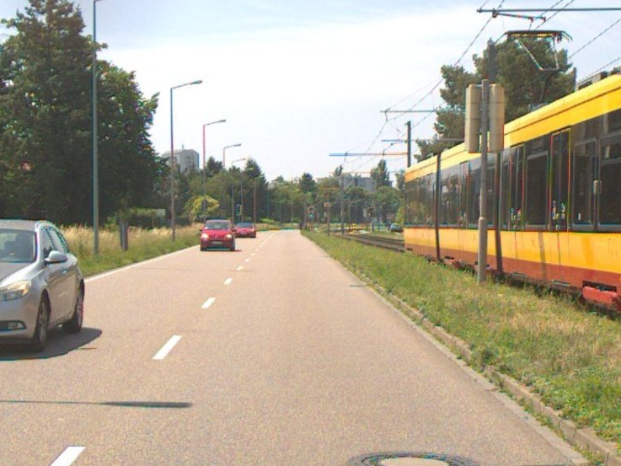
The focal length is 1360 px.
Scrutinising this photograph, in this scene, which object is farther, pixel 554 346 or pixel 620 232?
pixel 620 232

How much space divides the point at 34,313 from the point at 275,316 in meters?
6.90

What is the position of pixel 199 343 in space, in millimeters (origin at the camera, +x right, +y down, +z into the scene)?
(-1425, 1348, 17472)

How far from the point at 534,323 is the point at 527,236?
328 inches

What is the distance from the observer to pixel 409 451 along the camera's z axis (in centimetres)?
935

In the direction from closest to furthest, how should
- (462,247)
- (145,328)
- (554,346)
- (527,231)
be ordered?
(554,346)
(145,328)
(527,231)
(462,247)

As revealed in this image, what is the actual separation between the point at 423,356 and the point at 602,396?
5.53 m

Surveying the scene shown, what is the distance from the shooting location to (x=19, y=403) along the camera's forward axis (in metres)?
11.7

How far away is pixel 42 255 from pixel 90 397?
642cm

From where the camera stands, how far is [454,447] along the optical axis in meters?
9.54

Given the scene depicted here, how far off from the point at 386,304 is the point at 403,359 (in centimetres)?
1018

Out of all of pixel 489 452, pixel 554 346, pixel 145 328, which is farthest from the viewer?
pixel 145 328

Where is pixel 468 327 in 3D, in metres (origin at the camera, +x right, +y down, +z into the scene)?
(2.07, 1.17, 17.75)

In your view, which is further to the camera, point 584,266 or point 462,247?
point 462,247

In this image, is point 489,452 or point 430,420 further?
point 430,420

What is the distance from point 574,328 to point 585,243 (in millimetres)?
5148

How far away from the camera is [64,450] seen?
30.3 ft

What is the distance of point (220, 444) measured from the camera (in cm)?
956

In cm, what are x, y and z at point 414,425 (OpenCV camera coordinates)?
(81, 143, 1061)

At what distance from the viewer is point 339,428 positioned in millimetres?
10471

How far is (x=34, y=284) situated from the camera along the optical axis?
1631 centimetres

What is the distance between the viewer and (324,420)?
10775 millimetres

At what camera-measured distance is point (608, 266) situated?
18.9m
